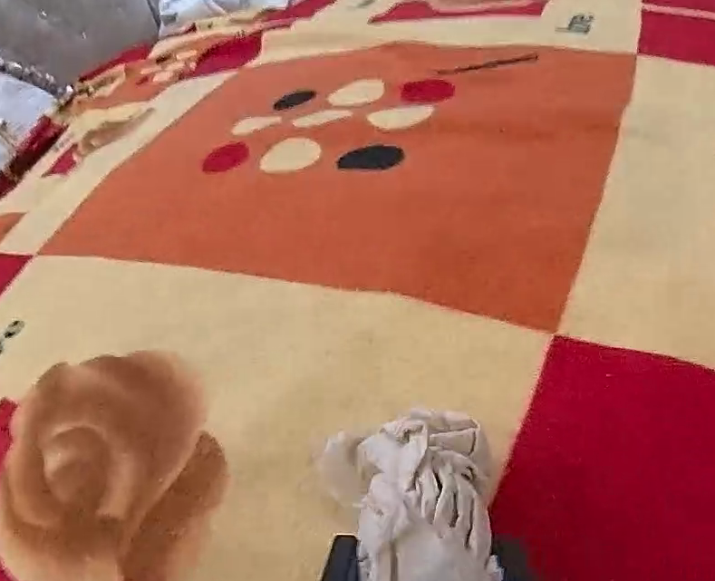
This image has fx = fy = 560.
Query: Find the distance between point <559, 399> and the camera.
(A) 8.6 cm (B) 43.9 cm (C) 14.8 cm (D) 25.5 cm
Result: (C) 14.8 cm
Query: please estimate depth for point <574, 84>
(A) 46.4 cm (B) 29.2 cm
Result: (B) 29.2 cm
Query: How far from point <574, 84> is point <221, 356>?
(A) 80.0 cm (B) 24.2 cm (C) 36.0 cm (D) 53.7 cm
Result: (B) 24.2 cm
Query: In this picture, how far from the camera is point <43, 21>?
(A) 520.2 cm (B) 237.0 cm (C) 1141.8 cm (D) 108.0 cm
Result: (D) 108.0 cm
